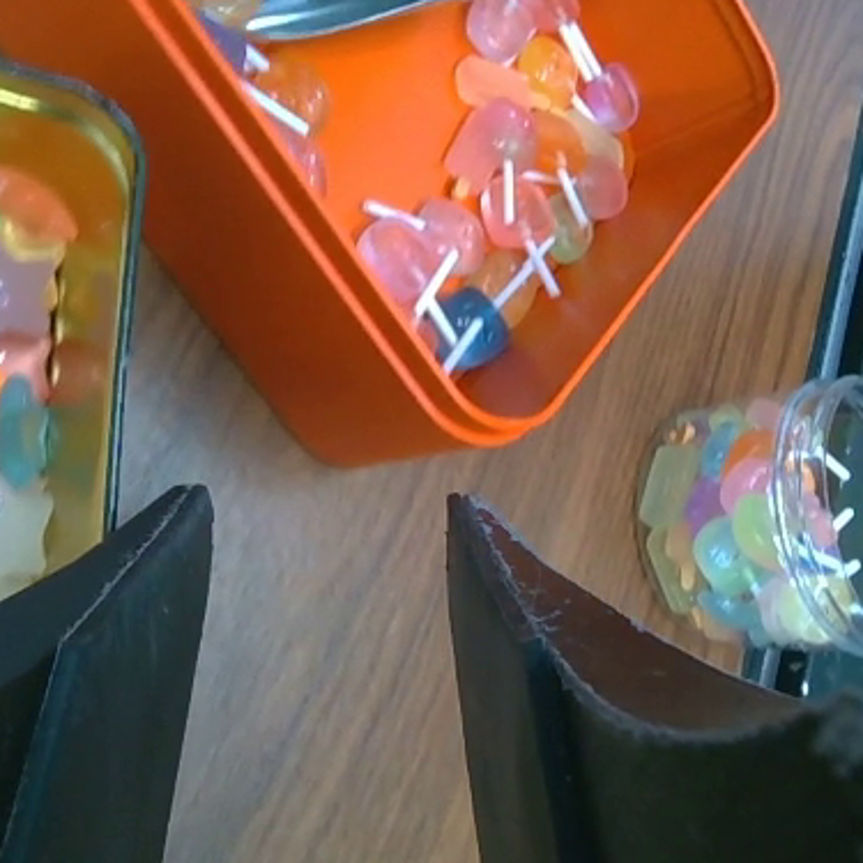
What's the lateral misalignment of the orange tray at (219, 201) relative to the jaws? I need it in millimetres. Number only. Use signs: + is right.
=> -22
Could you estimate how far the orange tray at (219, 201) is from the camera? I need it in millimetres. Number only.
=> 178
